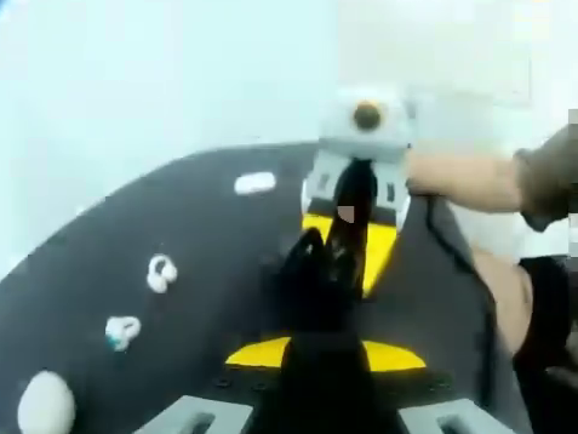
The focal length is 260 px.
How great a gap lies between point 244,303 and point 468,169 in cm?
30.0

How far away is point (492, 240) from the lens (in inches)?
25.12

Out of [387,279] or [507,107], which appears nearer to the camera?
[387,279]

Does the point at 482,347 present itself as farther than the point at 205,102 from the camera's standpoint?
No

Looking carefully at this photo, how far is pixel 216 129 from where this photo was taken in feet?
2.535

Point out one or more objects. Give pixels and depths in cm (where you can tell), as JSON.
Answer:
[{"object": "worktop", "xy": [113, 239], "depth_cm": 28.9}, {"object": "oval case", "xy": [47, 413]}, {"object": "earphones", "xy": [158, 272], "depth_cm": 18.7}]

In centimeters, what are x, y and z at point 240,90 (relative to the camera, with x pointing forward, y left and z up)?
(69.0, 15.4, 37.3)

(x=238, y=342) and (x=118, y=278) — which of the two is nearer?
(x=238, y=342)

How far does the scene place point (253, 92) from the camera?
68.4cm

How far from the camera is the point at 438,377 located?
0.191 feet

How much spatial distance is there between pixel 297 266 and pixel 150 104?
28.14 inches

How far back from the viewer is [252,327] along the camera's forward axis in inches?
5.78

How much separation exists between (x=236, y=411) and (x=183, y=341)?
0.354 feet

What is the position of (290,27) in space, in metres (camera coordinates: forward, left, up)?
(0.564, 0.018, 0.517)

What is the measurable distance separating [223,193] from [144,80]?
19.82 inches

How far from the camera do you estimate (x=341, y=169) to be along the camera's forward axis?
0.713 ft

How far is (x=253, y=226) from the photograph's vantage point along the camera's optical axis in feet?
0.885

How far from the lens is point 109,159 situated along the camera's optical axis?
1.708ft
